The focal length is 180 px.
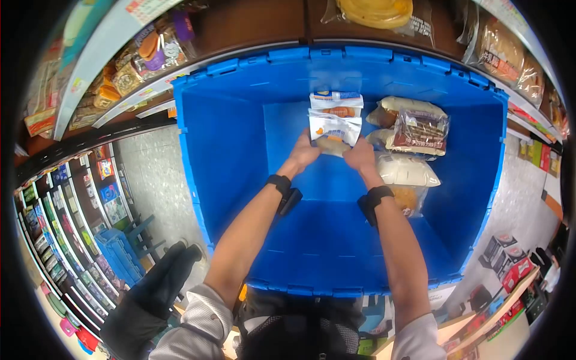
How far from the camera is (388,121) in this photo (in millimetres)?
407

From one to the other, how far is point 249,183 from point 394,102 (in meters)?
0.439

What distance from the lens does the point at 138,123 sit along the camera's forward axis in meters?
0.769

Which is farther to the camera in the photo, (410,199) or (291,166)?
(410,199)

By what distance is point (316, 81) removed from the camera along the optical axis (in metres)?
0.371

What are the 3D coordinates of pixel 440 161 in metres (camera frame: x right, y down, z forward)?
(0.383, -0.054, 0.373)

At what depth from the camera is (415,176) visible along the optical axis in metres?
0.397

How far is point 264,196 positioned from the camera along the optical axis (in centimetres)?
33.0

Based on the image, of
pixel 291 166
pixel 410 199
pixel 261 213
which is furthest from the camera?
pixel 410 199

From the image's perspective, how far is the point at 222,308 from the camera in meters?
0.192

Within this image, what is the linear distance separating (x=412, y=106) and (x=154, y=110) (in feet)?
3.252

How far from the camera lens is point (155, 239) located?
1.754 m

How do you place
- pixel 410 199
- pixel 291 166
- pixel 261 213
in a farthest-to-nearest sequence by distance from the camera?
pixel 410 199
pixel 291 166
pixel 261 213

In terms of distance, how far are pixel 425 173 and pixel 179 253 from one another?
82.56 inches

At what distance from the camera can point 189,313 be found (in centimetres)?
17.0

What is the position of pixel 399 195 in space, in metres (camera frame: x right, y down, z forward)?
(0.293, 0.038, 0.457)

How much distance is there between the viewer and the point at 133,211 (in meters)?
1.604

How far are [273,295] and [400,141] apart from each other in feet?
1.653

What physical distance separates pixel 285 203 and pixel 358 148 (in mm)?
208

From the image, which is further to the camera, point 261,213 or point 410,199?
point 410,199

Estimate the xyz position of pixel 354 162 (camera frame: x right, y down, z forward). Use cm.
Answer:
(12.8, -4.1, 38.1)

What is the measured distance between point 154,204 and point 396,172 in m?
2.079

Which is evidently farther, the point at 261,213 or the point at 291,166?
the point at 291,166
